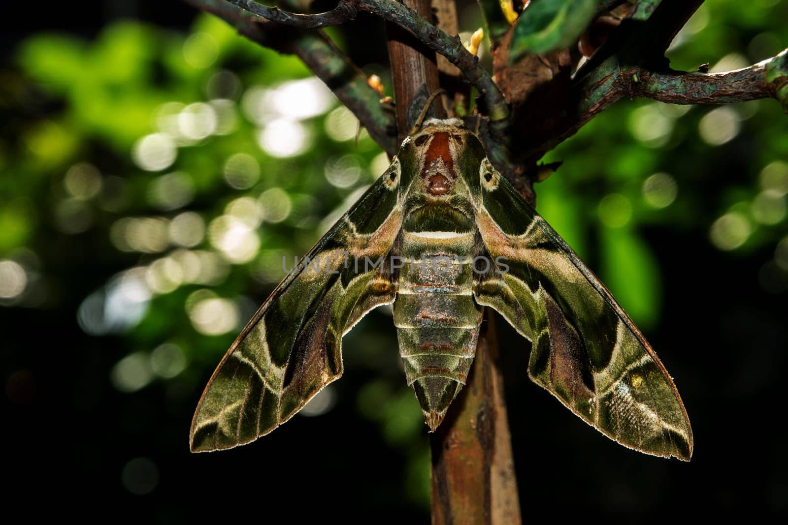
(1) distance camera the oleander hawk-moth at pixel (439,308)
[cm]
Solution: 13.6 cm, roughly.
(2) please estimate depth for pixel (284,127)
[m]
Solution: 0.191 m, roughly.
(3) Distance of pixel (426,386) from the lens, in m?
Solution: Depth: 0.130 m.
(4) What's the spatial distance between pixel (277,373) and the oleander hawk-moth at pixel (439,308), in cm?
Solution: They're about 2.6 cm apart.
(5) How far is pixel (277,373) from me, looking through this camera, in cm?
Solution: It's about 13.5 cm away.
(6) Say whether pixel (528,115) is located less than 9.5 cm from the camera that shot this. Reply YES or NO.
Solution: NO.
